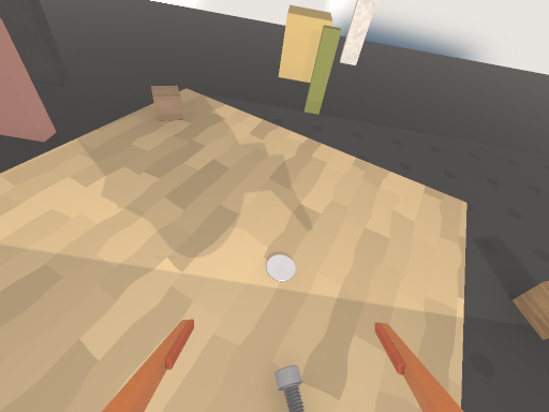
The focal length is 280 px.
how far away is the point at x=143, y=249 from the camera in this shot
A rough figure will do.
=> 18 centimetres
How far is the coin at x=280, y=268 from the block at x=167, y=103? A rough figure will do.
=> 20 centimetres
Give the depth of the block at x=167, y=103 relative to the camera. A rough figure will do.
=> 28 centimetres
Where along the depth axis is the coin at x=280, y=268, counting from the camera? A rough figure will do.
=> 18 centimetres
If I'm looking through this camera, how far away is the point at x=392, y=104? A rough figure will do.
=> 256 centimetres
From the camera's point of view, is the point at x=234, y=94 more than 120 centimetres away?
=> Yes
